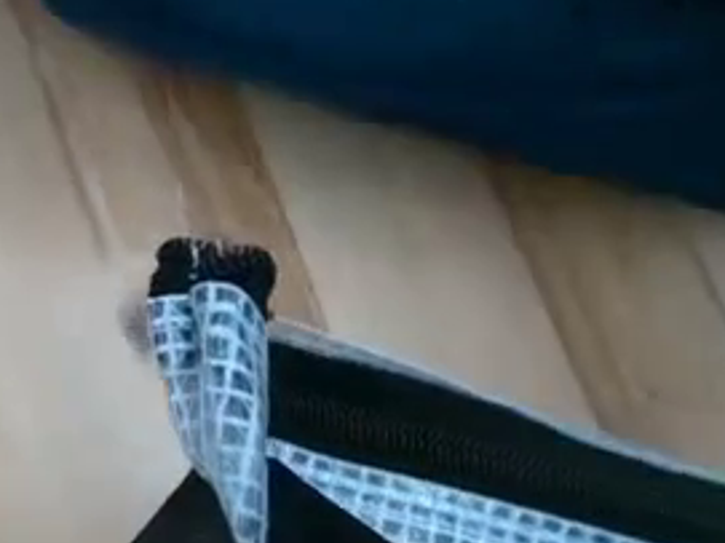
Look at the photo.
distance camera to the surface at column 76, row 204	262 mm.
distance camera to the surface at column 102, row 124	274 mm.
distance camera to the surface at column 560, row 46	265 mm.
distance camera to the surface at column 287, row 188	284 mm.
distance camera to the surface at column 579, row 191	313 mm.
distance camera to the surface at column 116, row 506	234 mm.
